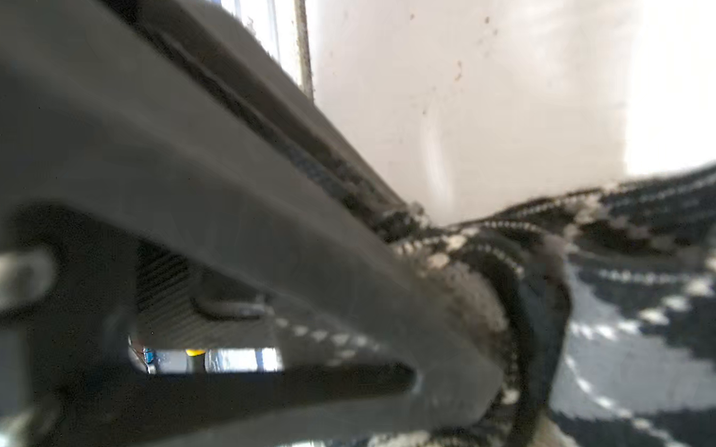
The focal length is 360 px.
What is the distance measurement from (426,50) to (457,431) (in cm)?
8.1

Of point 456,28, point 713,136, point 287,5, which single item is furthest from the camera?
point 287,5

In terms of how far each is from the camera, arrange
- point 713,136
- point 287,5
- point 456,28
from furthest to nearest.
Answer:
point 287,5 → point 456,28 → point 713,136

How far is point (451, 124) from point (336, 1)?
60mm

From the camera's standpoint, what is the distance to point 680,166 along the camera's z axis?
49 mm

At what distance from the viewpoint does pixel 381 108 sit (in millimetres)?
106

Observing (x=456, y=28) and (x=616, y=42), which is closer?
(x=616, y=42)

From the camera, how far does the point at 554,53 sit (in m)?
0.06

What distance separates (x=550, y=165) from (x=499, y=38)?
0.03 m

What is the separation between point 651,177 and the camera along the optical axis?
0.05 metres

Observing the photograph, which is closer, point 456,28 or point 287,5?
point 456,28

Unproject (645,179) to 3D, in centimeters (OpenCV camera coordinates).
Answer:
(4.8, -0.7, 5.3)

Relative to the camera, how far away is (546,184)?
0.221 feet

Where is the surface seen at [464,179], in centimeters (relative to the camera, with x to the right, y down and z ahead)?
(2.6, -1.0, 8.4)

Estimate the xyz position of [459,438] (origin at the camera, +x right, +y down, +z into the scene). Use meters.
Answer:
(0.018, 0.036, 0.060)

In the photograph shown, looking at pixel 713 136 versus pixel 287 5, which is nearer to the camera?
pixel 713 136

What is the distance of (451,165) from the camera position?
8.7cm

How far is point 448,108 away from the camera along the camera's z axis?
86 millimetres

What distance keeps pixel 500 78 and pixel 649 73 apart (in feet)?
0.09

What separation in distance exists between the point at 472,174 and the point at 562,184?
0.071ft

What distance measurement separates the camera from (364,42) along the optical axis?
10.9 centimetres

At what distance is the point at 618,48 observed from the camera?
2.19 inches
